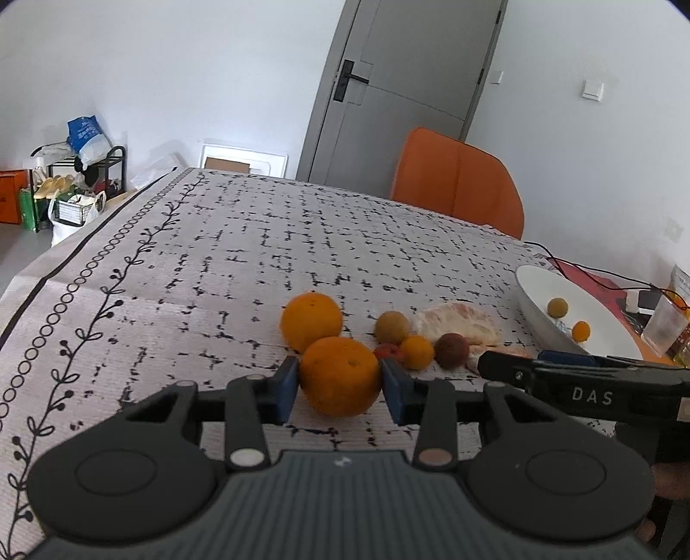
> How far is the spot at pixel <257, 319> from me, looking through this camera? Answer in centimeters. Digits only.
21.0
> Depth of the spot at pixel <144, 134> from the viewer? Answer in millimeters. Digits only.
1358
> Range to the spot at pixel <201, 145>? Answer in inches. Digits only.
57.9
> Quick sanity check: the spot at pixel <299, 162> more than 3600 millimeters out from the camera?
no
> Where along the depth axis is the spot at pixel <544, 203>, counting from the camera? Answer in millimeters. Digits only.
1078
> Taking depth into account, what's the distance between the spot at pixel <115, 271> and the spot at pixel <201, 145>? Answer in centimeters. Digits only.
158.4
